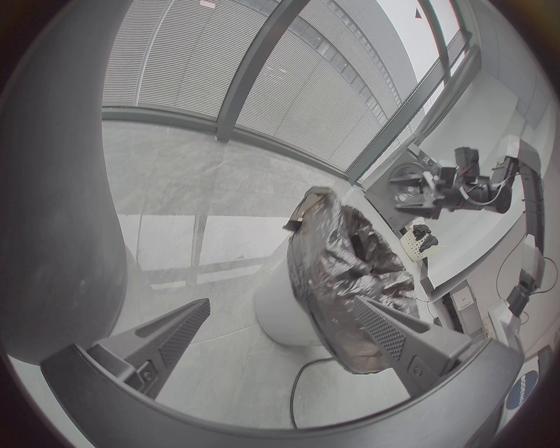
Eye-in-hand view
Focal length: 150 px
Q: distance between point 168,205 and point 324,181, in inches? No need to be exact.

42 in

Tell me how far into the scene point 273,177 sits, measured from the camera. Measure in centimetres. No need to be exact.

73 cm

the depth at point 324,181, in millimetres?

1137 mm

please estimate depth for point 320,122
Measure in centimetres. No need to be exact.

101 cm

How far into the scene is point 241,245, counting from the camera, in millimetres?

399 mm

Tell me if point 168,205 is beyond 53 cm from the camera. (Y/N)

N

